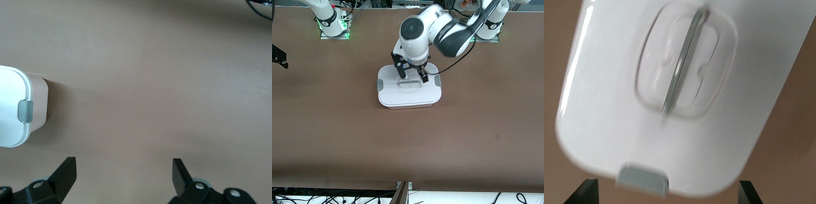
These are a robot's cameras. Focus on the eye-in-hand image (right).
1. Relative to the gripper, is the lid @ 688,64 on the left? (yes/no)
No.
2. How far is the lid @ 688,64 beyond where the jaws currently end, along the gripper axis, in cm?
12.2
